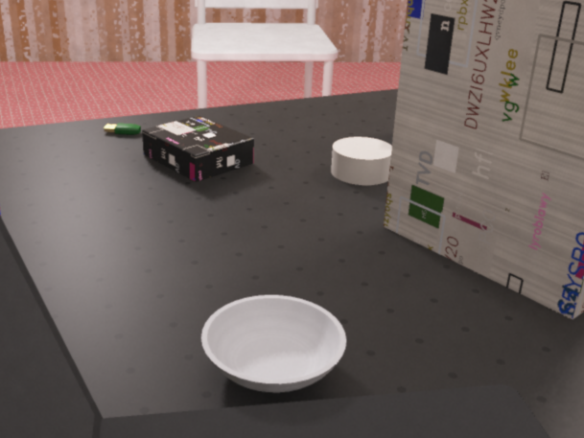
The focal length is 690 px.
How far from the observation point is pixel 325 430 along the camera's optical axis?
0.345 meters

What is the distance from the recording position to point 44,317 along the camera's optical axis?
30.5 cm

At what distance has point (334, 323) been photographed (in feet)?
1.340

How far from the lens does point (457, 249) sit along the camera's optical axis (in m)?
0.514

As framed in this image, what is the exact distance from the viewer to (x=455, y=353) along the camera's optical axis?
42.3cm

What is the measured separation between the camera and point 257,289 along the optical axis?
476 millimetres

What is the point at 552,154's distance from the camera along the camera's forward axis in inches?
17.14

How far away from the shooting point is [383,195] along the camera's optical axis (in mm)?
619

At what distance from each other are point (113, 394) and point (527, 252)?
280mm

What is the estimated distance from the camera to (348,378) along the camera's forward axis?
399mm

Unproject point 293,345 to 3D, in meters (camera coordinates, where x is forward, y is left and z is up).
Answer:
(0.416, -0.001, -0.075)

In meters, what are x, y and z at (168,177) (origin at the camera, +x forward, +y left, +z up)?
(0.637, 0.114, 0.038)

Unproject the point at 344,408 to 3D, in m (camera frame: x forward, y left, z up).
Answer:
(0.359, -0.027, -0.097)

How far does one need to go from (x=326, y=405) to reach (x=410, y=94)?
0.808 ft
